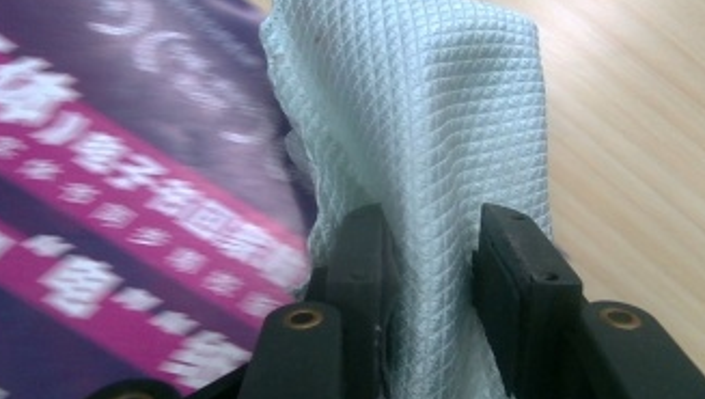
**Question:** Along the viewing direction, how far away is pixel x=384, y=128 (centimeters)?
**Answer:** It's roughly 9.1 centimeters from the lens.

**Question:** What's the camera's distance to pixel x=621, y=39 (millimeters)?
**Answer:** It's roughly 174 millimeters from the lens.

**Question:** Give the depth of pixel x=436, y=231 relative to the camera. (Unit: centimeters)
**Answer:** It's about 8.7 centimeters away.

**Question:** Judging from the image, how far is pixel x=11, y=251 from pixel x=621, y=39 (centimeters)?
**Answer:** Approximately 20.2 centimeters.

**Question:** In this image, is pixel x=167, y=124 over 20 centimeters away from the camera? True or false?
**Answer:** False

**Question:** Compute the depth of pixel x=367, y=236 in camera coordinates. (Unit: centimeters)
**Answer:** Depth: 8.4 centimeters.

